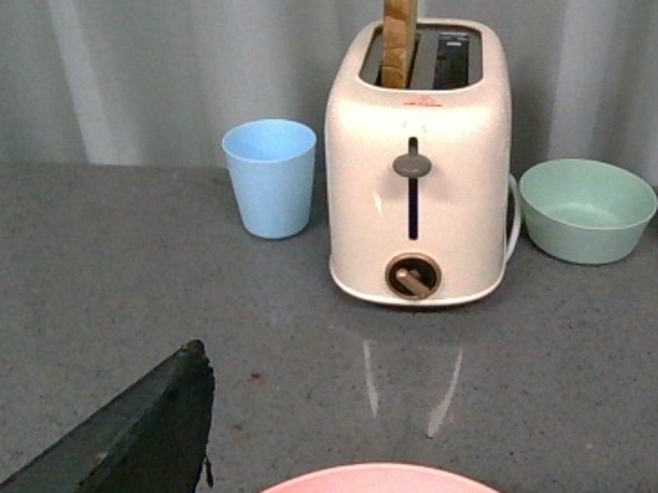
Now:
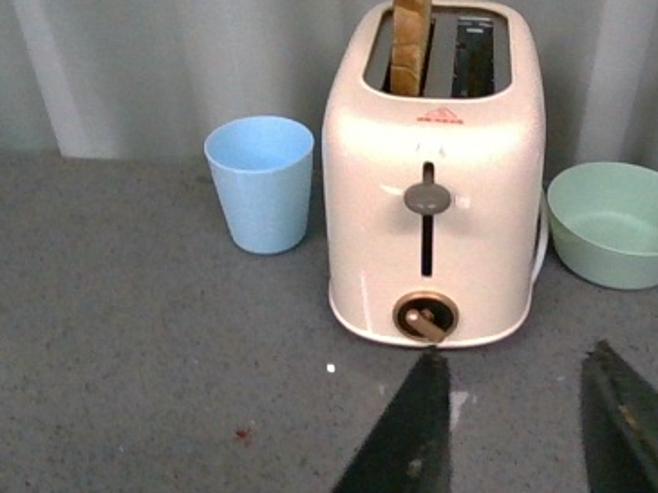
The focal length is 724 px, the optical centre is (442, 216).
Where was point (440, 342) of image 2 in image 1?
[425, 299]
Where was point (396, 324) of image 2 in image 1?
[388, 283]
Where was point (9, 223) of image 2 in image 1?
[46, 216]
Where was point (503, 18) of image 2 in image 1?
[477, 32]
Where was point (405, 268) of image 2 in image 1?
[395, 232]
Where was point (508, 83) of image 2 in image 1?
[480, 77]
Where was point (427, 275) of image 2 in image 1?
[413, 238]
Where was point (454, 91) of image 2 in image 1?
[435, 86]
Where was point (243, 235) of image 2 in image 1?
[254, 221]
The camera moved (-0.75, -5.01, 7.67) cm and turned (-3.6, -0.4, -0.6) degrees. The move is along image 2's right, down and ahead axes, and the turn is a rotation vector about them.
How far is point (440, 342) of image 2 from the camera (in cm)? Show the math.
Match in image 1: (425, 299)
Lens distortion: small
Without the rotation = (425, 299) rotated by (3.6, 0.4, 0.6) degrees = (430, 253)
Shift in y = 253 - 342 = -89 px
Pixels from centre = 253 - 216 = 37 px
Depth = (focal length × move down - pixels from centre × move ahead) / shift = (724 × (-5.01) - 37 × 7.67) / (-89) = (-3627.24 - 283.79) / (-89) = -3911.03 / (-89) = 43.9 cm
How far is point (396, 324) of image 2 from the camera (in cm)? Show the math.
Match in image 1: (388, 283)
Lens distortion: small
Without the rotation = (388, 283) rotated by (3.6, 0.4, 0.6) degrees = (393, 237)
Shift in y = 237 - 324 = -87 px
Pixels from centre = 237 - 216 = 21 px
Depth = (focal length × move down - pixels from centre × move ahead) / shift = (724 × (-5.01) - 21 × 7.67) / (-87) = (-3627.24 - 161.07) / (-87) = -3788.31 / (-87) = 43.5 cm
